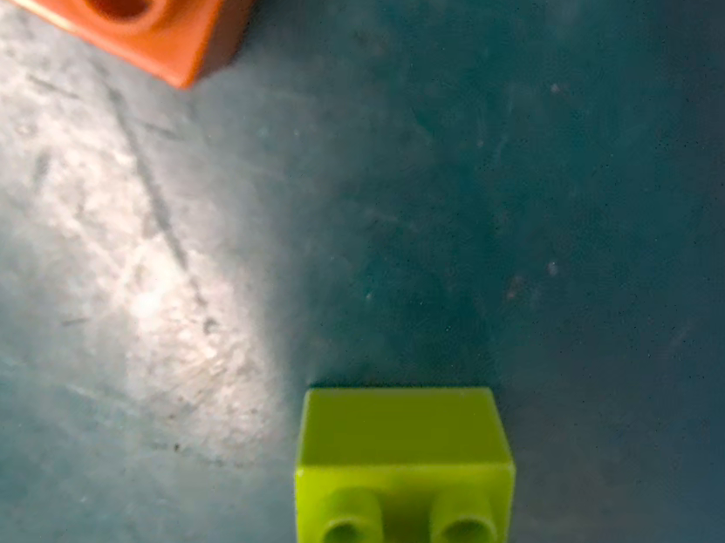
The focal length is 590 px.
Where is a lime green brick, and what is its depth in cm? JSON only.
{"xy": [406, 461], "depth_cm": 8.3}
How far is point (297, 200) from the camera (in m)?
0.087
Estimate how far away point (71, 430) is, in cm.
10.0
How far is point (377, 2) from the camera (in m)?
0.078
